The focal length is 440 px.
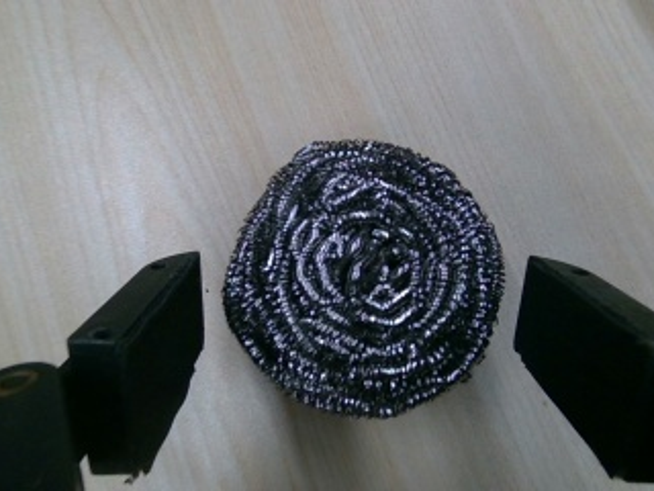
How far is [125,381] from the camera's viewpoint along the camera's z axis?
0.063 m

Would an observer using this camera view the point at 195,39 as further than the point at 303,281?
Yes

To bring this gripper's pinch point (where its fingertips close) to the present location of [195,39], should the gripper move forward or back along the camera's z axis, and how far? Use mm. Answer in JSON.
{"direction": "forward", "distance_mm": 18}

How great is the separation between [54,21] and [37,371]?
11.8 centimetres

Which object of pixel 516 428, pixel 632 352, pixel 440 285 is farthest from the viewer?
pixel 516 428

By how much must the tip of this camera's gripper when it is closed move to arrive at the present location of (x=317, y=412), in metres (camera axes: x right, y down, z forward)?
(-0.008, 0.037, 0.008)

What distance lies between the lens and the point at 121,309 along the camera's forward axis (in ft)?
0.232

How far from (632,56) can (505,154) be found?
4.7cm

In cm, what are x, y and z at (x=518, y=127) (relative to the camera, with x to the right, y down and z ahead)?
(5.4, -3.3, 12.7)

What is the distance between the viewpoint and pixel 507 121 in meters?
0.127

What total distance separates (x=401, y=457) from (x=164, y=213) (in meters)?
0.094

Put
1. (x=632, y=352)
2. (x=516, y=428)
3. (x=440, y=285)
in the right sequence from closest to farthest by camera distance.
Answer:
1. (x=632, y=352)
2. (x=440, y=285)
3. (x=516, y=428)

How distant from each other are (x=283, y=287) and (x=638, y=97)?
0.376 feet

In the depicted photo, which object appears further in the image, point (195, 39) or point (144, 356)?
point (195, 39)

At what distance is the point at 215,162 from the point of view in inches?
5.00

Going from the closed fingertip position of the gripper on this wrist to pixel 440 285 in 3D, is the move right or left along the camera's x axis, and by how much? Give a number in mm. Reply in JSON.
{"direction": "right", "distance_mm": 19}

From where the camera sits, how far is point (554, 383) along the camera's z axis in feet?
0.283

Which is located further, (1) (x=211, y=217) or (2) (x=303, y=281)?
(1) (x=211, y=217)

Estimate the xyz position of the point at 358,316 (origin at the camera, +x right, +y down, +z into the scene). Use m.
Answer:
(0.007, 0.015, 0.096)

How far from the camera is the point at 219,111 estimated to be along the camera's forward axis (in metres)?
0.129

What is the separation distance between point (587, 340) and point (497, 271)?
0.083 ft

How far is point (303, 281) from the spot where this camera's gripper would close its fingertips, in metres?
0.018

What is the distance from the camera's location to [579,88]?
128 mm

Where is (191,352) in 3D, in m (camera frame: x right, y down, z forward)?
(-0.027, 0.021, 0.087)

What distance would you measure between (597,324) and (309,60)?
101 millimetres

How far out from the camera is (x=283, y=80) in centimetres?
12.9

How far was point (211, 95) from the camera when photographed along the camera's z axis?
12.9 cm
